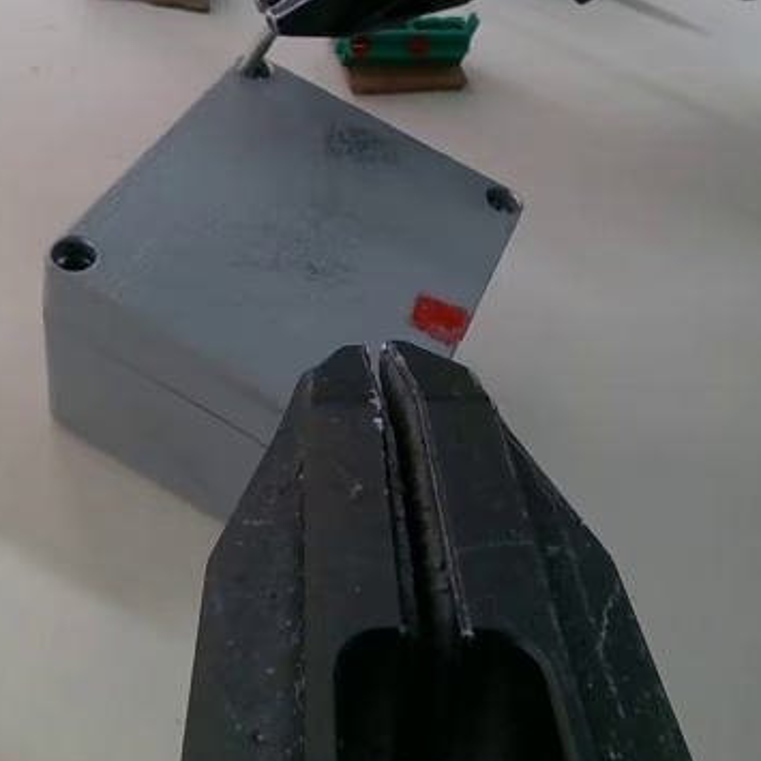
Q: How wide is the lid, for grasping purposes? Roughly is fine.
A: 7 cm.
Q: distance camera the lid
Roughly is fine.
A: 16 cm.
